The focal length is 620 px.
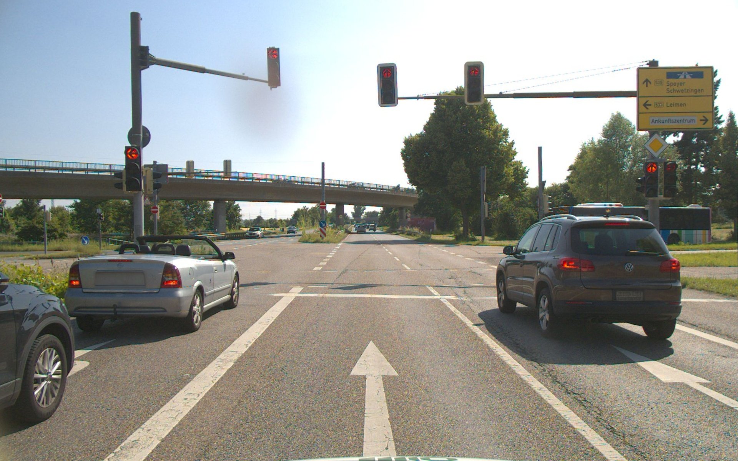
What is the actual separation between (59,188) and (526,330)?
6334 centimetres

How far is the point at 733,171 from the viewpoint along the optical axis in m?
61.0

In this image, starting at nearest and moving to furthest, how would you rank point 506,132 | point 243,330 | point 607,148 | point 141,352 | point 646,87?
point 141,352
point 243,330
point 646,87
point 607,148
point 506,132

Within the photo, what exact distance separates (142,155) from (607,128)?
4917cm

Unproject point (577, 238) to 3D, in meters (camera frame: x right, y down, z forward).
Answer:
(2.71, 0.15, 8.32)

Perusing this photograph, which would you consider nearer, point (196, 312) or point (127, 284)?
point (127, 284)

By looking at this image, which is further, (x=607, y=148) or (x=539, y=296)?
(x=607, y=148)

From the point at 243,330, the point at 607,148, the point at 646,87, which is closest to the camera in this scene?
the point at 243,330

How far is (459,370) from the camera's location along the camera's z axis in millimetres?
6701

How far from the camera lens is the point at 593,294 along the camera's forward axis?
8041mm

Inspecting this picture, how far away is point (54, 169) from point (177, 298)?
5905 cm

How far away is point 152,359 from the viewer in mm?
7099

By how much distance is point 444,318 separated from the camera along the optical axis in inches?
402

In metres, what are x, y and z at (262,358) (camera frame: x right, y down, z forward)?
(-1.27, 1.42, 7.02)

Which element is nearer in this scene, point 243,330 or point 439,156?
point 243,330

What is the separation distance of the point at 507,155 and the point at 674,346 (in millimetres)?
53843

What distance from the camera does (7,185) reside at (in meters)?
58.8

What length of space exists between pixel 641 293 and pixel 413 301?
530 cm

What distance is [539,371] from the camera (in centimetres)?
641

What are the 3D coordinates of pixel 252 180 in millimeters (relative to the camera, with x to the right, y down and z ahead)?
(-15654, -5684, 79480)

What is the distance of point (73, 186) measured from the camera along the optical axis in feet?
208

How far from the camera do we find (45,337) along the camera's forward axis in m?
4.86

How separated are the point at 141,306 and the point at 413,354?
3.65m
